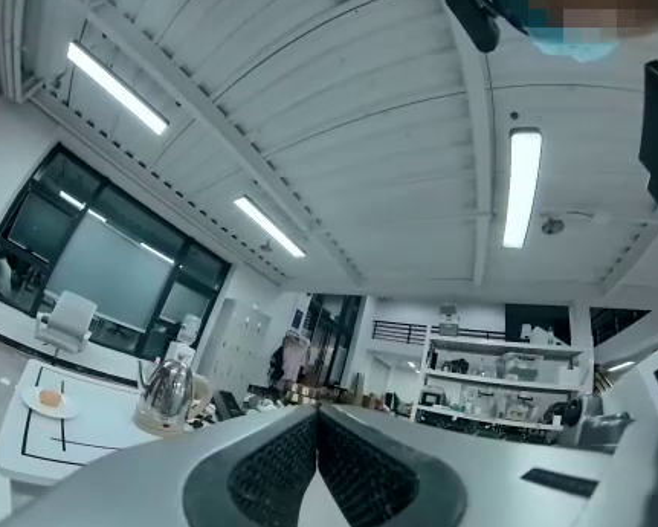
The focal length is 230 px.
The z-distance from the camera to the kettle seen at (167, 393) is 0.47 m.
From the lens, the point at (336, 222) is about 2.95 m away.
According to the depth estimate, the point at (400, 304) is 7.08 m from the camera.
